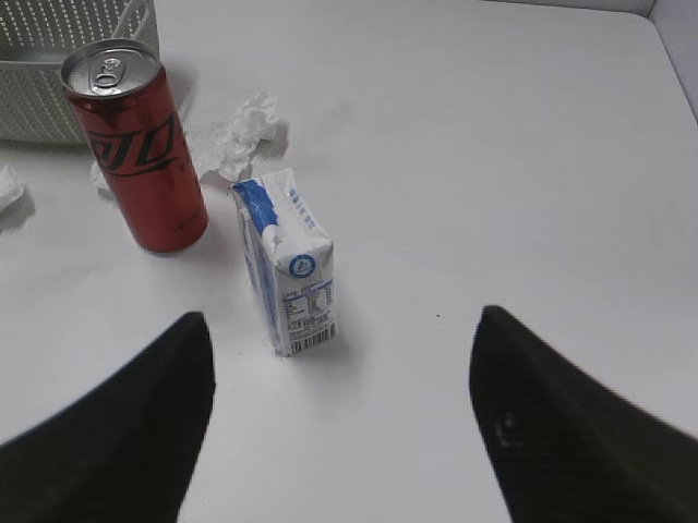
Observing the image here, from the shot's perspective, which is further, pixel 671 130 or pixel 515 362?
pixel 671 130

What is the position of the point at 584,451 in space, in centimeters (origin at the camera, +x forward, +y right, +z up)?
(7.2, 3.1, -2.8)

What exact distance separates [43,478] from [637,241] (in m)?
0.434

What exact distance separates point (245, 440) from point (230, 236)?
156 mm

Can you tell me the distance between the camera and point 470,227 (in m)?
0.419

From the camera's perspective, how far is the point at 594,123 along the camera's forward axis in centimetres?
50.1

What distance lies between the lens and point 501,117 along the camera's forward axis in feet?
1.659

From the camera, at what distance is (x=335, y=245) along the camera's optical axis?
404 millimetres

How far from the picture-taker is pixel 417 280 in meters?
0.386

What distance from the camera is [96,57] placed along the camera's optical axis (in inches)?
12.07

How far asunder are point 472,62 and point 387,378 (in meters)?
0.367

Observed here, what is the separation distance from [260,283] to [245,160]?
0.162 m

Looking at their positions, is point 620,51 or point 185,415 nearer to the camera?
point 185,415

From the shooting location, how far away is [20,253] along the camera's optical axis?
39.4 centimetres

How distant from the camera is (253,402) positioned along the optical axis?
1.071 ft

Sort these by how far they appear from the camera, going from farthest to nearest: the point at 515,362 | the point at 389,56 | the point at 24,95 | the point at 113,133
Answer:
1. the point at 389,56
2. the point at 24,95
3. the point at 113,133
4. the point at 515,362

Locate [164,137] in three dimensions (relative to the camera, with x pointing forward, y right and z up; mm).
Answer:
(322, -112, 62)

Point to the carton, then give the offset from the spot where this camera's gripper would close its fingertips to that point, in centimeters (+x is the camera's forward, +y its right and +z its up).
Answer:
(289,267), offset (15.3, -3.1, 1.2)
